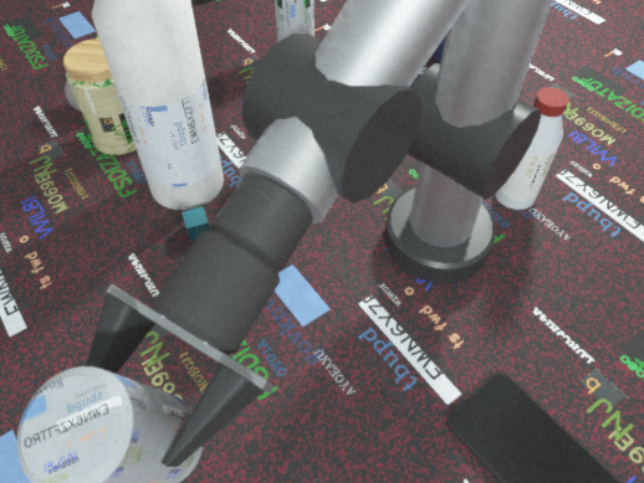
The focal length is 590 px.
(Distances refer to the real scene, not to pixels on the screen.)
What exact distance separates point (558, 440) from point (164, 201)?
1.540 feet

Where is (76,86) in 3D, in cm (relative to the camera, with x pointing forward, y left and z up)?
(64.6, 27.3, 17.3)

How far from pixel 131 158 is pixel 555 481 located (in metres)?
0.576

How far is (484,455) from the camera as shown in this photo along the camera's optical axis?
1.676 feet

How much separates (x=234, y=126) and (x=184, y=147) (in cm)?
17.1

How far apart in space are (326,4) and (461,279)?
54.7 cm

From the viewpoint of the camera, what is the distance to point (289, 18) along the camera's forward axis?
0.776 metres

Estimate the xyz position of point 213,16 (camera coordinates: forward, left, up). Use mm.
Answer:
(917, 172, 356)

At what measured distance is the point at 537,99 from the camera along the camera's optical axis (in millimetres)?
581

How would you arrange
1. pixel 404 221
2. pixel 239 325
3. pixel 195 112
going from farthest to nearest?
pixel 404 221 → pixel 195 112 → pixel 239 325

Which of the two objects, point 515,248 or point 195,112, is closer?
point 195,112

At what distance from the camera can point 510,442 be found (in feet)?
1.697

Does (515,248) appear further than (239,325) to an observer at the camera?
Yes

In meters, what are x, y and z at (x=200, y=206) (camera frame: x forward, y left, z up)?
(0.684, 0.141, 0.041)

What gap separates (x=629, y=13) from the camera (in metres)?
0.923

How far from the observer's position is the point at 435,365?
0.568 meters

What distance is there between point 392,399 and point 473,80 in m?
0.291

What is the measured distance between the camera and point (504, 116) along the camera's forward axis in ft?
1.544

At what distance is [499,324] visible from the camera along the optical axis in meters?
0.594

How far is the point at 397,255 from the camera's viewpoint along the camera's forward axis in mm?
621

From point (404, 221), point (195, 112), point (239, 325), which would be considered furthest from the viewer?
point (404, 221)

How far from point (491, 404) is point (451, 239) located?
16.1 centimetres
